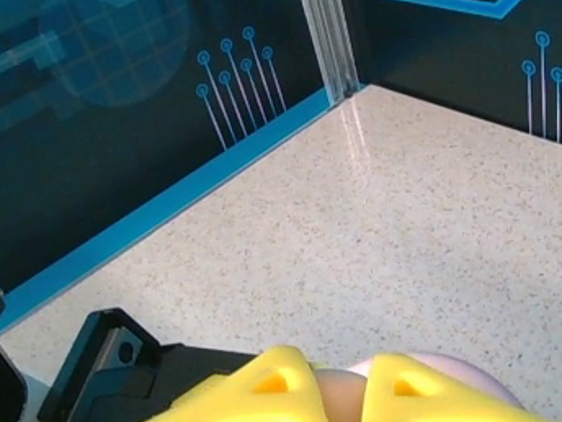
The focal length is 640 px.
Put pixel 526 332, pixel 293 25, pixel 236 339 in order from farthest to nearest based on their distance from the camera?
1. pixel 293 25
2. pixel 236 339
3. pixel 526 332

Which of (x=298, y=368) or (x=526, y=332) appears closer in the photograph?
(x=298, y=368)

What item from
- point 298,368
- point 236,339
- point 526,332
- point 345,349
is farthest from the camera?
point 236,339

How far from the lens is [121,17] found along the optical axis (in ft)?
2.431

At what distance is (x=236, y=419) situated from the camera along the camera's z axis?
0.075 m

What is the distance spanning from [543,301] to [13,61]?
583 mm

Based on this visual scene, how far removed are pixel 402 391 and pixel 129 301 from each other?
64.3 cm

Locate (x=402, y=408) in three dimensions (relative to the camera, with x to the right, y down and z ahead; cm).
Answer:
(1.4, 2.3, 7.5)

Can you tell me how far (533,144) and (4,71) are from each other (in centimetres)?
58.9

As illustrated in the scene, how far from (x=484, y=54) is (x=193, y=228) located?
1.309ft

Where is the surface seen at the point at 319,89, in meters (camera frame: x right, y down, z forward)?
(0.059, -0.186, 0.965)

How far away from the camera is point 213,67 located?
33.05 inches

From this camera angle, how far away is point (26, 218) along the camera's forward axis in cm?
76.8

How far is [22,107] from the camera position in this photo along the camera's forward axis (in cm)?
71.5

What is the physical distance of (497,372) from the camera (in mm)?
512

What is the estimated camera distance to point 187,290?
2.262 ft

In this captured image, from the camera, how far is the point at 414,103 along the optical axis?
2.789 ft

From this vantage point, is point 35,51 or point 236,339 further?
point 35,51

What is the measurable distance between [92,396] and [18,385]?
0.088 feet

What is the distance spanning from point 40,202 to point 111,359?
0.638 meters

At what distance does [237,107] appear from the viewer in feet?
2.911

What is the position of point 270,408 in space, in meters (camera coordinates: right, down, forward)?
(-0.001, 0.023, 0.077)

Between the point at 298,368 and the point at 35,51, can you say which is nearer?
the point at 298,368
